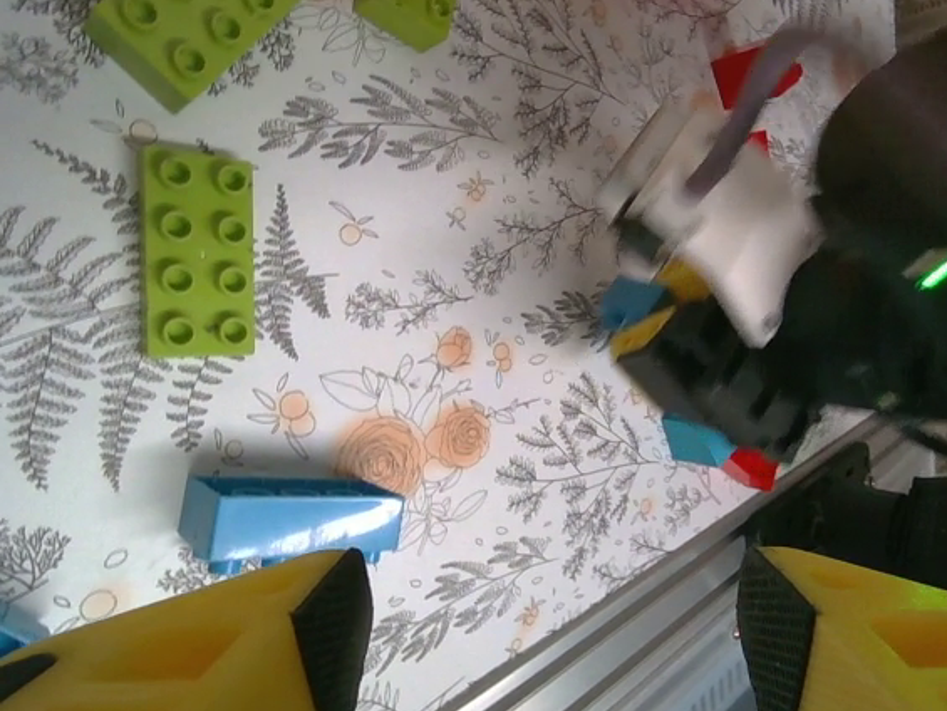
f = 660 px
1. To approach the blue brick at (694, 443) from its side facing toward the gripper, should you come in from the right or left, in the camera's view?
a: left
b: right
a
2. Suppose the blue brick at (694, 443) is pushed on its left side, camera view. Does it slide toward the long blue lego at (240, 518)?
a: yes
b: no
b
